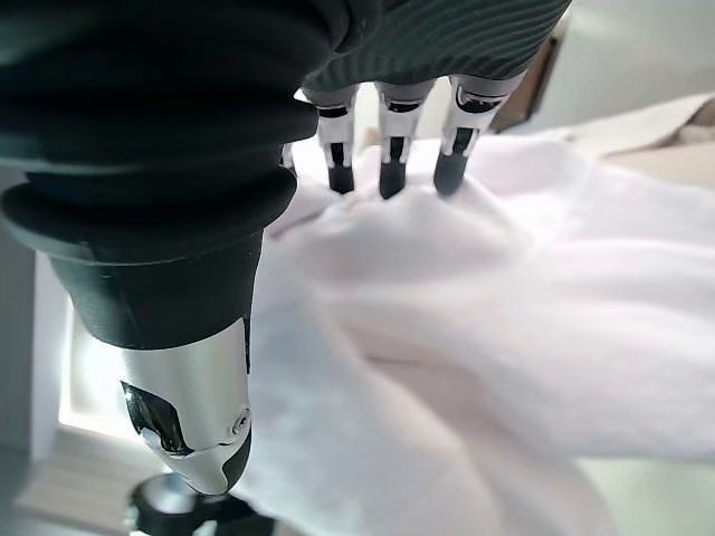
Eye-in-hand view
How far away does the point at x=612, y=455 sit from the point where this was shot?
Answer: 13.8 cm
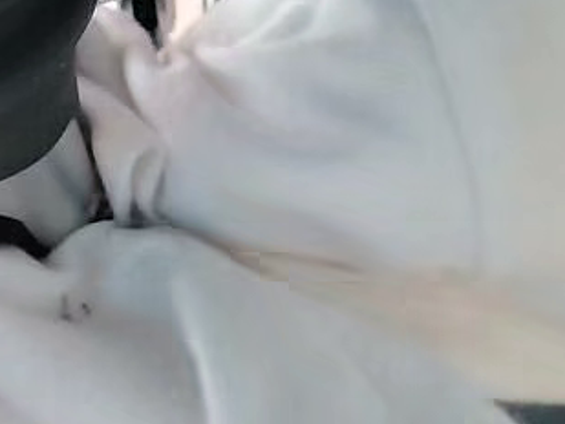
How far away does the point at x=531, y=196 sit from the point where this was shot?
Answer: 12.0 cm
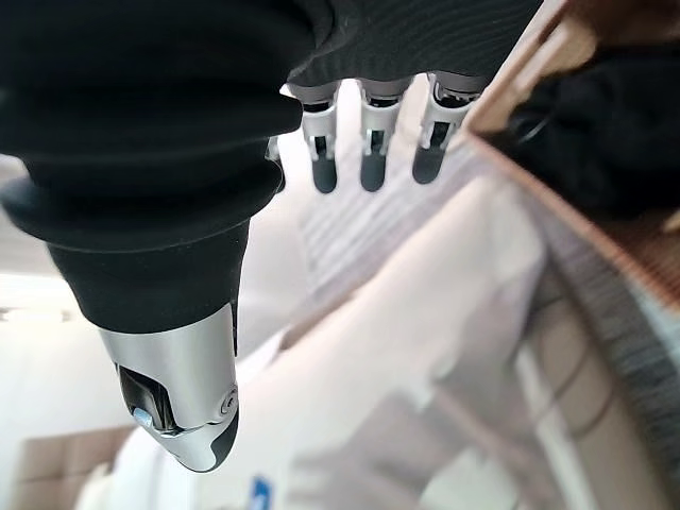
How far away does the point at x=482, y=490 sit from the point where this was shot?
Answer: 31.5 cm
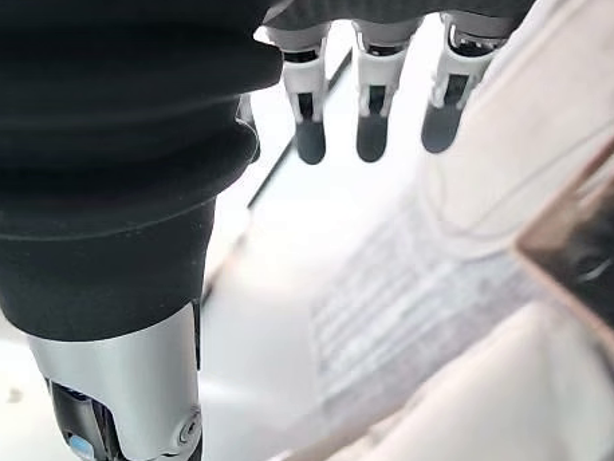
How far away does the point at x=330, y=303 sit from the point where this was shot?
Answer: 136.6 cm
